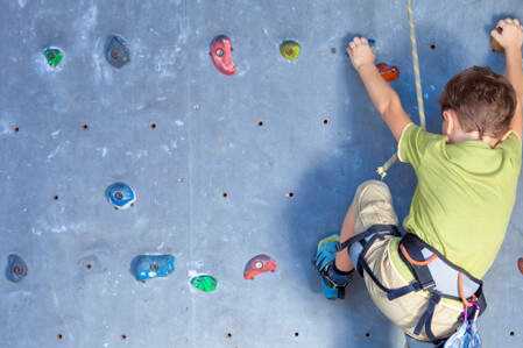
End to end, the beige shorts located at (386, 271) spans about 0.37m.
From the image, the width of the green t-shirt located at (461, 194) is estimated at 0.31m.
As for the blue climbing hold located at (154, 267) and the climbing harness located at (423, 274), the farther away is the blue climbing hold.
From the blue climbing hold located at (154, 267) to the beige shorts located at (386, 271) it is 0.63m.
